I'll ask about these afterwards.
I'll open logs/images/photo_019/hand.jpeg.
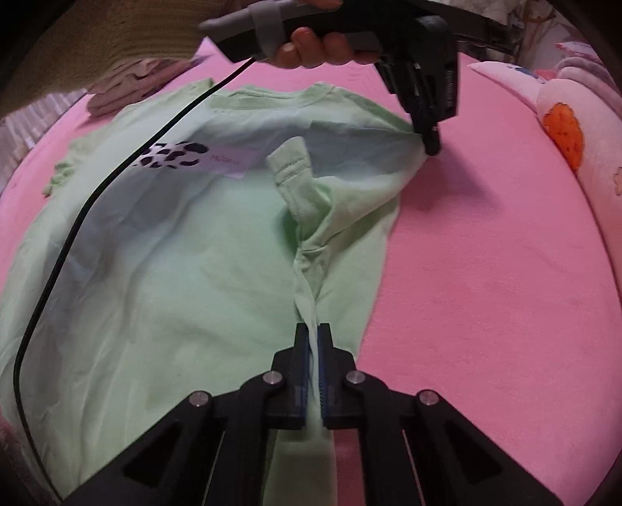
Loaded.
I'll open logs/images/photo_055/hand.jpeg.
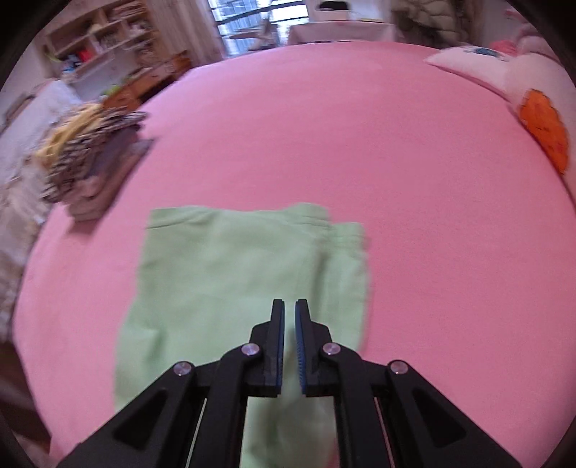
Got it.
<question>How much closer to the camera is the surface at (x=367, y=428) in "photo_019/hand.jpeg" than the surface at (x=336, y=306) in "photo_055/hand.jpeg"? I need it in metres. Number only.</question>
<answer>0.113</answer>
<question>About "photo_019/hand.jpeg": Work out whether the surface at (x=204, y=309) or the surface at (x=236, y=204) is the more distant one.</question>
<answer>surface at (x=236, y=204)</answer>
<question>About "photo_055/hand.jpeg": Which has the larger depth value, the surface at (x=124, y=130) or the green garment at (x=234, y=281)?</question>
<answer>surface at (x=124, y=130)</answer>
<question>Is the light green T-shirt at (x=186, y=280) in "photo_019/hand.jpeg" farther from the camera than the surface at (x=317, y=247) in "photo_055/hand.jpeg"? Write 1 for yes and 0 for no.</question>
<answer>0</answer>
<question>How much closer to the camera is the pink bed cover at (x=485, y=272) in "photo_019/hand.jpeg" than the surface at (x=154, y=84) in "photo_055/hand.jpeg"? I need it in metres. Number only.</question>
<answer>1.072</answer>
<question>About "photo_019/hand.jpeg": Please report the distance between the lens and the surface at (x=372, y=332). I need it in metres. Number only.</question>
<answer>0.119</answer>
